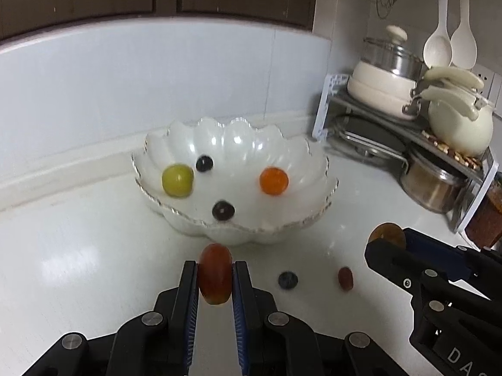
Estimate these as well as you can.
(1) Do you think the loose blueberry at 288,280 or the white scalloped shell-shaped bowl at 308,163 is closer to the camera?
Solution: the loose blueberry
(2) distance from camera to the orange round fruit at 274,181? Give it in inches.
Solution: around 15.3 in
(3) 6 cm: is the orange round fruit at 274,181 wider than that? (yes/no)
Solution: no
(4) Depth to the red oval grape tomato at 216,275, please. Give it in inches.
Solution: around 4.5 in
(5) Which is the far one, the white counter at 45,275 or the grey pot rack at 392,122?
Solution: the grey pot rack
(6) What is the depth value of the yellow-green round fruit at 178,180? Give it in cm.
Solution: around 35.9 cm
